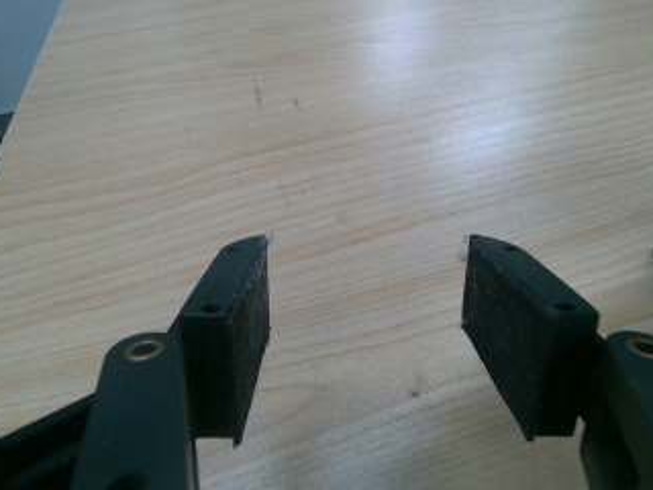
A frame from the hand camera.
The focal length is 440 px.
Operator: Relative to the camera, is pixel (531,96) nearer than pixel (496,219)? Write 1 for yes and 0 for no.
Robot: 0
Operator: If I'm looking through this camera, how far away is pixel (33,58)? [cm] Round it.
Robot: 126
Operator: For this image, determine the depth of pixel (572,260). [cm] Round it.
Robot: 17
